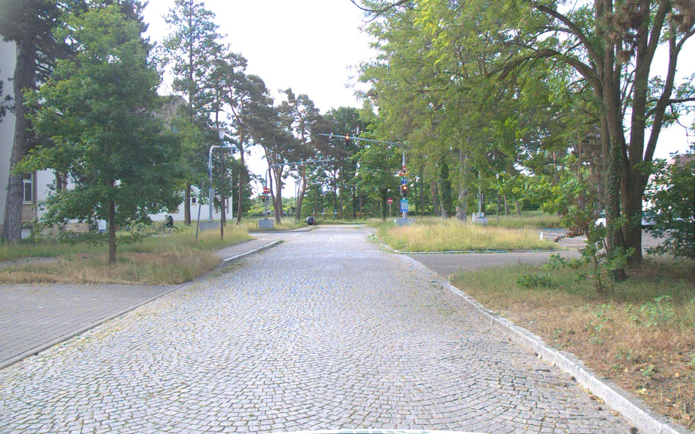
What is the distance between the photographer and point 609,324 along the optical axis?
254 inches

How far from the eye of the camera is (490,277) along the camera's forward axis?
1144cm

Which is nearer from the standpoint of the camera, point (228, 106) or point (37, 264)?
point (37, 264)

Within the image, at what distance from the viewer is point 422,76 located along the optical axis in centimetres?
1290

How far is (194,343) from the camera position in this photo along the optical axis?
7105 millimetres

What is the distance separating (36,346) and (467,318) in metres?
6.12

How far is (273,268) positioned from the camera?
17135 mm

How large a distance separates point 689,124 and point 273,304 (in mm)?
10680

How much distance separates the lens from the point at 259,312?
30.5 ft

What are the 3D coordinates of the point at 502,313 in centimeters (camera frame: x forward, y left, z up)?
(873, -224, -142)

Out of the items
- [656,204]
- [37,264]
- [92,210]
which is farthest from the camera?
[92,210]

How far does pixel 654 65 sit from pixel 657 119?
3.64 ft

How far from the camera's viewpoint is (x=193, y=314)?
9457 millimetres

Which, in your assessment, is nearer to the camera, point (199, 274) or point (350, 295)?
point (350, 295)

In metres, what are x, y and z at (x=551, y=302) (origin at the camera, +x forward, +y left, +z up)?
(9.02, -3.06, -1.31)

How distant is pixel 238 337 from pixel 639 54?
19.5 feet

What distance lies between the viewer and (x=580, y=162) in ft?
30.2

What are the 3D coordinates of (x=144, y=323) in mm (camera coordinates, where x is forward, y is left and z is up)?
(8930, 3180, -1604)

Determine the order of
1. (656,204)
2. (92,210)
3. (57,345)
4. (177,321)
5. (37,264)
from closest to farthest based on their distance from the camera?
(57,345) → (177,321) → (656,204) → (37,264) → (92,210)

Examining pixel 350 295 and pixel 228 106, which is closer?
pixel 350 295

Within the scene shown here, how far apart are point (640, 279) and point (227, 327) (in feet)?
25.3

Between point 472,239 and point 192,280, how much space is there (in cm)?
1408

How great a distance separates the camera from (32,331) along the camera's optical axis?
28.0 ft
